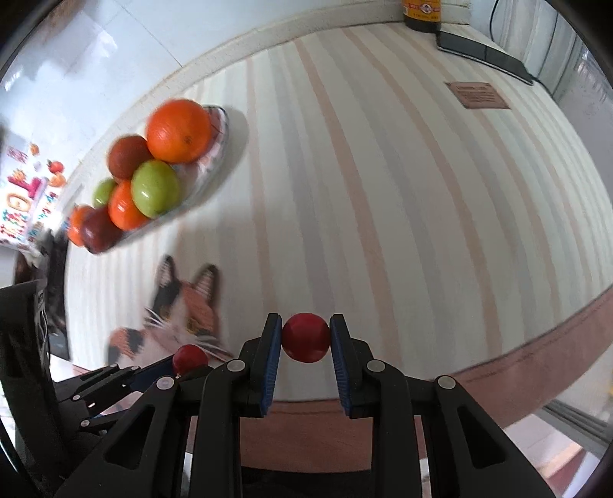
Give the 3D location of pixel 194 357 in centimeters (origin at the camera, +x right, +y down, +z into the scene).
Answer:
(-7.1, 6.2, 13.2)

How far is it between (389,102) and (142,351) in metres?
0.397

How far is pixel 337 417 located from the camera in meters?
0.153

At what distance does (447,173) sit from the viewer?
16.5cm

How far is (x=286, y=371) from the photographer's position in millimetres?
172

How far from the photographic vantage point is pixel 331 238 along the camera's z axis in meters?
0.183

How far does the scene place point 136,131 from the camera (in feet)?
1.126

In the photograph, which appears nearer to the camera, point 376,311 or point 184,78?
point 376,311

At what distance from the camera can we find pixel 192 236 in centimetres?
22.6

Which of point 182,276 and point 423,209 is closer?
point 423,209

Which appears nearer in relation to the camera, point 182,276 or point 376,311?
point 376,311

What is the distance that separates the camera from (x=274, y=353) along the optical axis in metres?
0.094

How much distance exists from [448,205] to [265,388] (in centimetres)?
17.8

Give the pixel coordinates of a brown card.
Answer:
(479, 95)

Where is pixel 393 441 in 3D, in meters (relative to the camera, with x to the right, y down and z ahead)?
(0.022, 0.045, 0.044)

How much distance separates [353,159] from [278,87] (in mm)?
160

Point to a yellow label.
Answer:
(421, 13)

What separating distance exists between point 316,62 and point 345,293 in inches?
11.72

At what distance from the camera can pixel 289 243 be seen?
193mm
